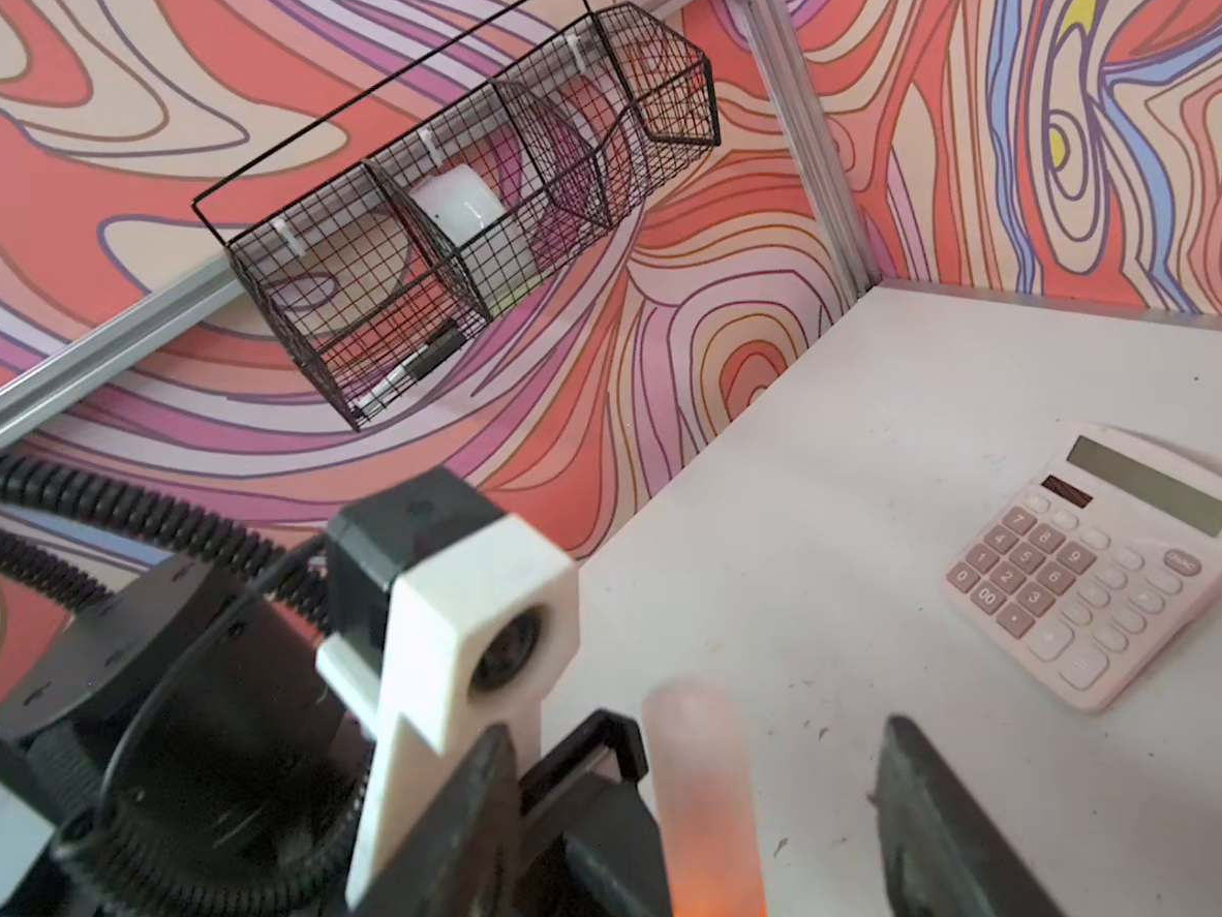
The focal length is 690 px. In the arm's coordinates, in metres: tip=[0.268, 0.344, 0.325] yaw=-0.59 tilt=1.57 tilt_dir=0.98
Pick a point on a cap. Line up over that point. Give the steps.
Cap: at (700, 805)
Going straight down, the gripper lands at: (718, 817)
Gap right in the picture ≈ -0.003 m
Gap up in the picture ≈ 0.002 m
Picture right, in the arm's axes = (cos(yaw), sin(yaw)) = (cos(-0.59), sin(-0.59)) = (0.831, -0.556)
Picture up, in the arm's axes = (-sin(yaw), cos(yaw)) = (0.556, 0.831)
Move = gap right × picture right + gap up × picture up = -0.003 × (0.831, -0.556) + 0.002 × (0.556, 0.831) = (-0.001, 0.003) m
Goal = tip + move = (0.268, 0.344) + (-0.001, 0.003) = (0.267, 0.347) m
Length of the move = √((-0.001)² + 0.003²) = 0.003 m
Lined up already (within 0.02 m)? 0.003 < 0.02, so yes
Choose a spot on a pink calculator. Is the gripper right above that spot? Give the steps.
Pink calculator: at (1103, 566)
Going straight down, the gripper lands at: (718, 817)
Gap right in the picture ≈ 0.140 m
Gap up in the picture ≈ 0.242 m
Picture right, in the arm's axes = (cos(yaw), sin(yaw)) = (cos(-0.59), sin(-0.59)) = (0.831, -0.556)
Picture up, in the arm's axes = (-sin(yaw), cos(yaw)) = (0.556, 0.831)
Move = gap right × picture right + gap up × picture up = 0.140 × (0.831, -0.556) + 0.242 × (0.556, 0.831) = (0.251, 0.123) m
Goal = tip + move = (0.268, 0.344) + (0.251, 0.123) = (0.519, 0.467) m
Length of the move = √(0.251² + 0.123²) = 0.280 m
Lined up (within 0.02 m)? 0.280 ≥ 0.02, so no
